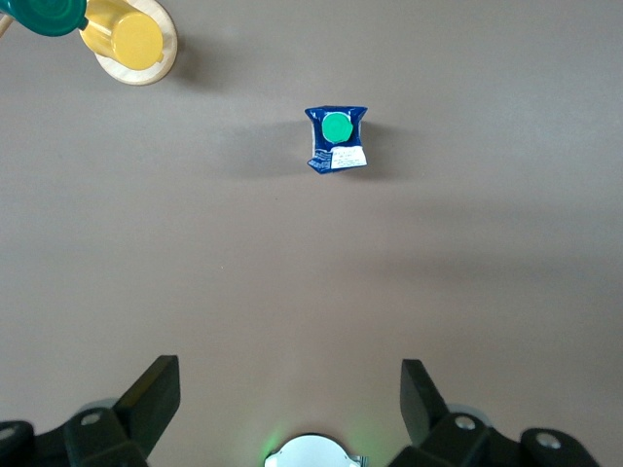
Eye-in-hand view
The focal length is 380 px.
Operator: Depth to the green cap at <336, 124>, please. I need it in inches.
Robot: 15.9 in
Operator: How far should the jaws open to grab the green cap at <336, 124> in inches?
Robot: 1.2 in
